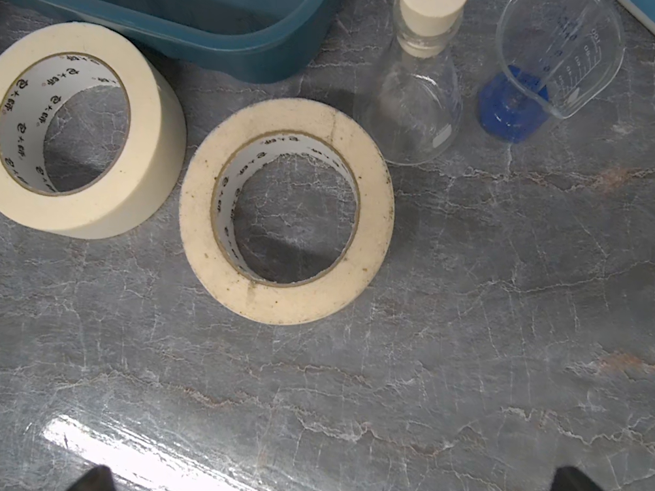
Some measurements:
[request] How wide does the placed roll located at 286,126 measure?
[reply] ~11.7 centimetres.
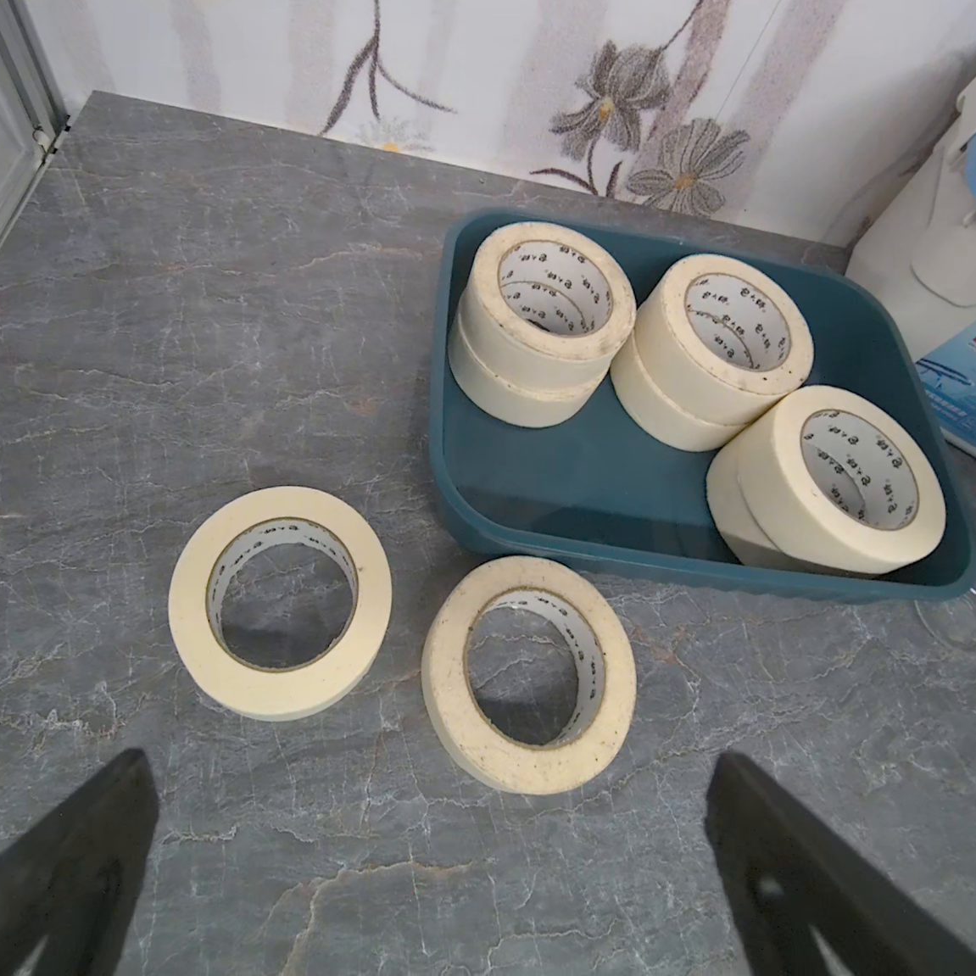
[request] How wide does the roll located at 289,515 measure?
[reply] ~11.5 centimetres.
